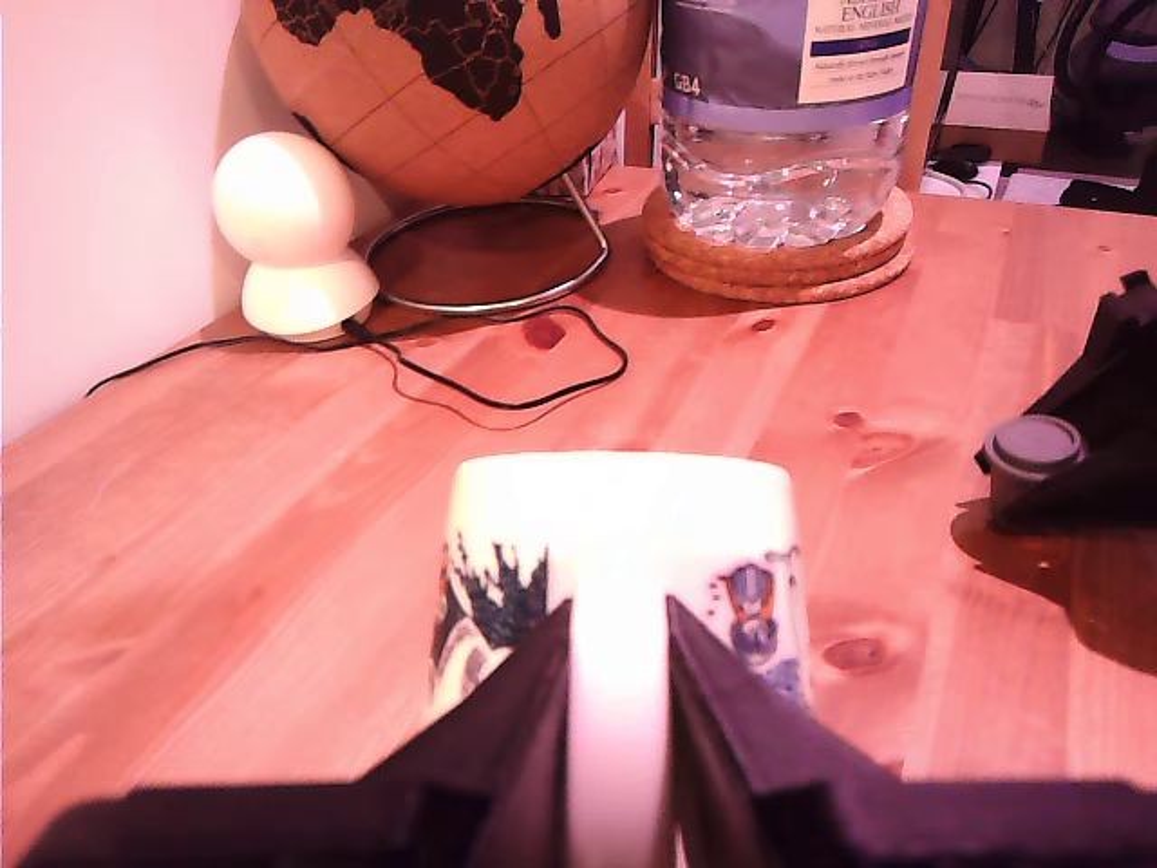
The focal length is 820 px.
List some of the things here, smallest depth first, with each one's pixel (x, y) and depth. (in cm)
- brown globe: [456, 102]; 44.8 cm
- clear plastic water bottle: [785, 120]; 46.7 cm
- cork coaster: [870, 259]; 53.4 cm

